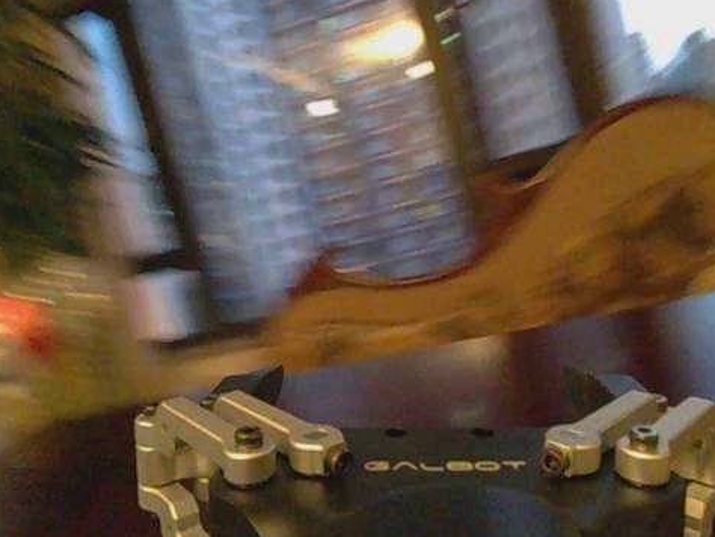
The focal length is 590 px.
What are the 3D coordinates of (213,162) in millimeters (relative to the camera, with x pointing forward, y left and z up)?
(2507, 600, 452)

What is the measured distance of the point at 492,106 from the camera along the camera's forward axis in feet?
6.86

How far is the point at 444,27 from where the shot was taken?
2.09 metres

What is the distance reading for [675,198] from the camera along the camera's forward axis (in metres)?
1.30

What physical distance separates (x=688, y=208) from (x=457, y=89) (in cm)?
104.2

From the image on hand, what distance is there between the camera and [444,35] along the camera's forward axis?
82.24 inches

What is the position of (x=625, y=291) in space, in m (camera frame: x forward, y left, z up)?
(1.336, -0.625, -0.054)

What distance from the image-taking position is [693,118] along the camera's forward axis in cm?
130.6

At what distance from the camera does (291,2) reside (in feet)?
7.57

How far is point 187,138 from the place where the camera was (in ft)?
8.22

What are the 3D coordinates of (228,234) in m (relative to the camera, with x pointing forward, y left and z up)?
(2.571, 0.547, 0.150)

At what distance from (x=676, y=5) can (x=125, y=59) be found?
212.7 centimetres

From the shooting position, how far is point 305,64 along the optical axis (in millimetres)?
2307

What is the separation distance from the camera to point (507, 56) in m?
2.05
